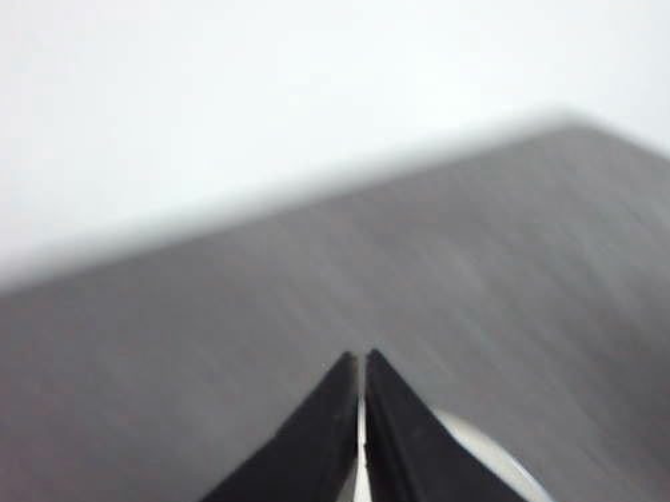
farther item, the spot at pixel column 579, row 112 vs the spot at pixel column 51, row 22	The spot at pixel column 579, row 112.
farther item, the spot at pixel column 430, row 74 vs the spot at pixel column 207, row 104	The spot at pixel column 430, row 74.
the spot at pixel column 107, row 224 depth value	0.74 m.
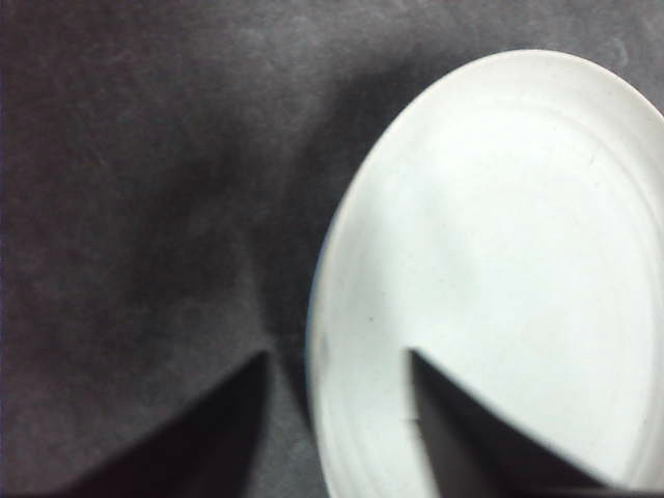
farther item, the spot at pixel column 455, row 389 vs the spot at pixel column 502, row 261	The spot at pixel column 502, row 261.
the spot at pixel column 237, row 107 depth value	0.16 m.
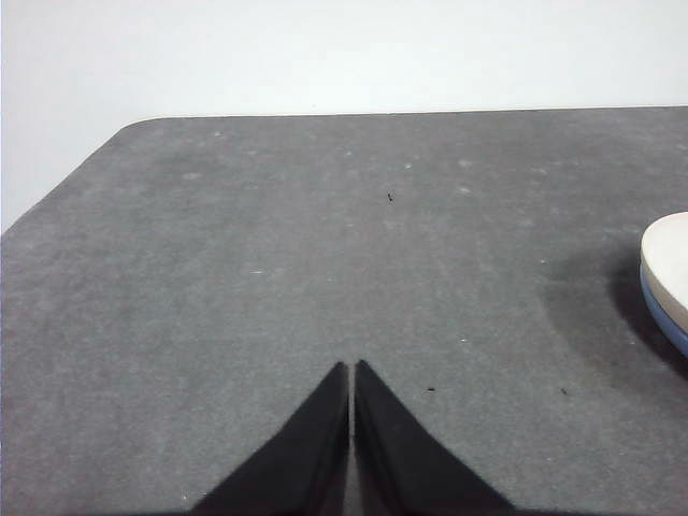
farther item, the spot at pixel column 496, row 172 vs the spot at pixel column 664, row 335	The spot at pixel column 496, row 172.
the spot at pixel column 488, row 368 depth value	0.28 m.
